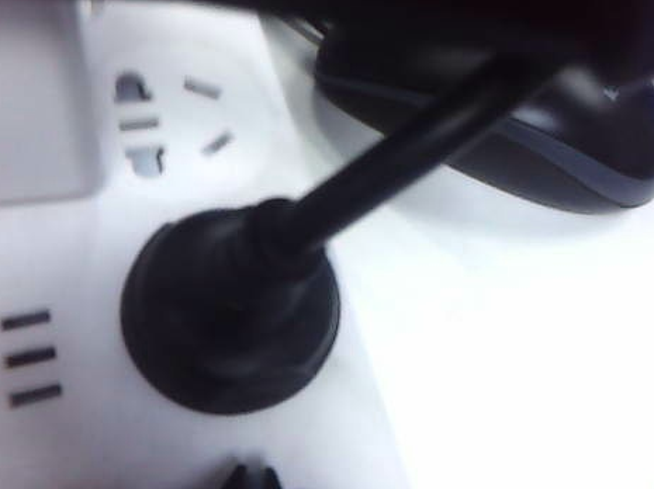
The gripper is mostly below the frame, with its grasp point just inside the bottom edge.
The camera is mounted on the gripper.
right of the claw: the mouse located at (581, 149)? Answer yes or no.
yes
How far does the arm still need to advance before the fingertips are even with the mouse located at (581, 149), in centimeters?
9 cm from the fingertips.
